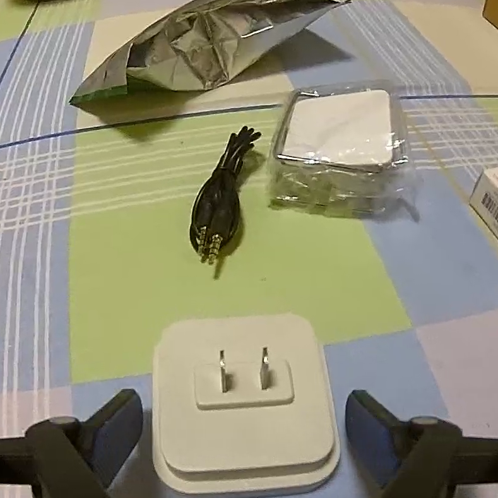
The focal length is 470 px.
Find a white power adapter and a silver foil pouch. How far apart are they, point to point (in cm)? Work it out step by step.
White power adapter: pixel (247, 423), depth ≈ 14.8 cm
Silver foil pouch: pixel (208, 41), depth ≈ 27.5 cm
Gap across the image ≈ 20.4 cm
Depth gap = 27.5 - 14.8 = 12.7 cm
Straight-line distance = √(gap across the image² + depth gap²) = √(20.4² + 12.7²) = 24.0 cm
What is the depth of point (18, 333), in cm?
19.6
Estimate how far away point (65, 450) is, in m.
0.08
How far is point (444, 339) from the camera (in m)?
0.20
